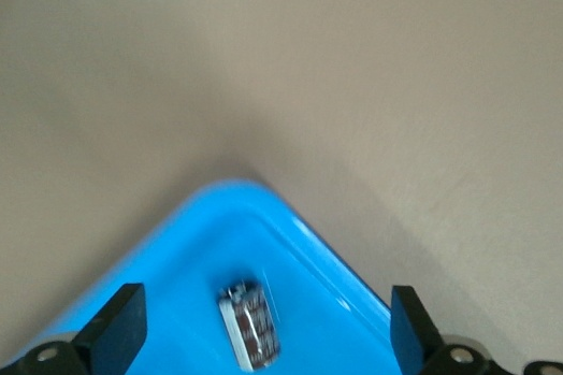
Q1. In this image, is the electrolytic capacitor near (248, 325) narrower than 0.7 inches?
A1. Nope

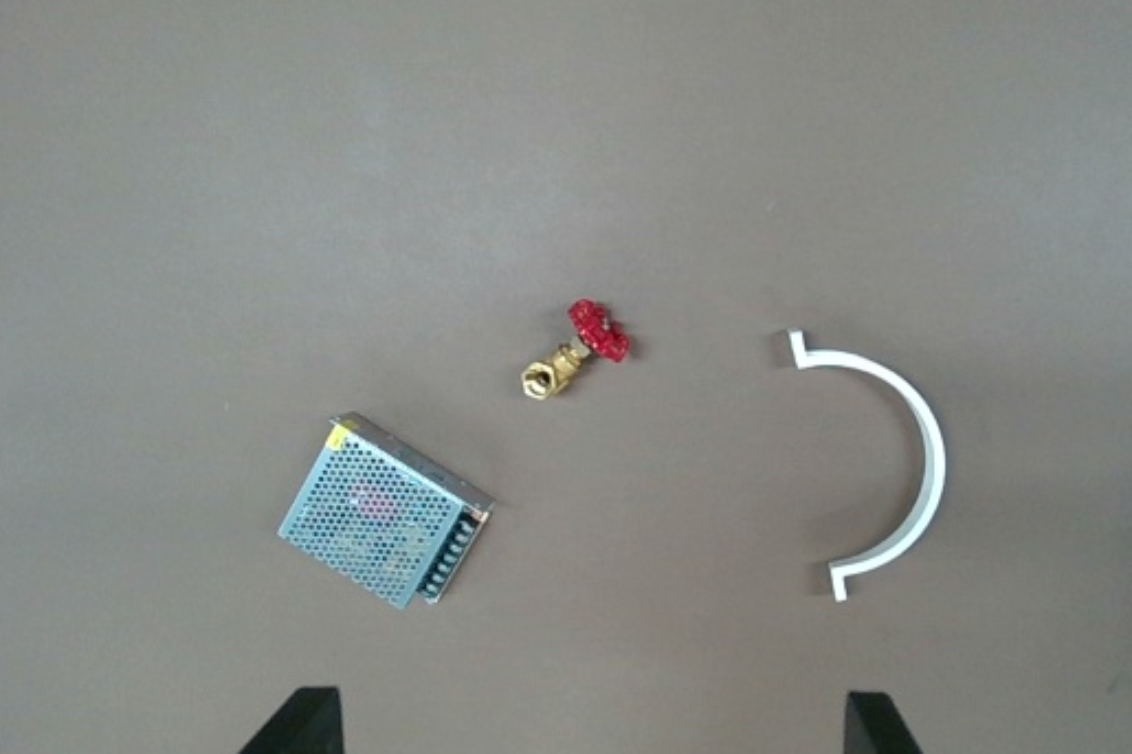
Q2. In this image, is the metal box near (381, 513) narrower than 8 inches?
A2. Yep

